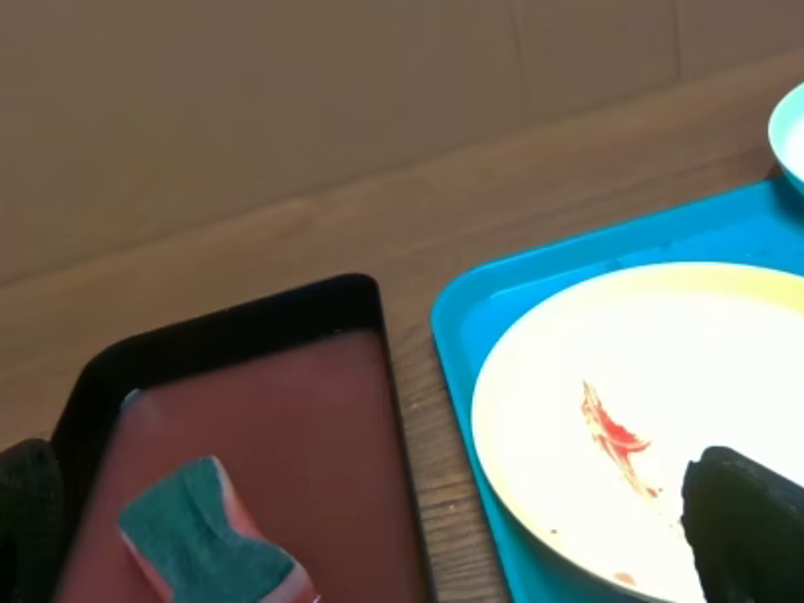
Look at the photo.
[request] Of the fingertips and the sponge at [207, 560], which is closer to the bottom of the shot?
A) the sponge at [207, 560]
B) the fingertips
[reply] A) the sponge at [207, 560]
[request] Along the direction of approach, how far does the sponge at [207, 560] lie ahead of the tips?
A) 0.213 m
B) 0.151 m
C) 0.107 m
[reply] C) 0.107 m
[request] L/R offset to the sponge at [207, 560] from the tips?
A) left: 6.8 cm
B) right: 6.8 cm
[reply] A) left: 6.8 cm
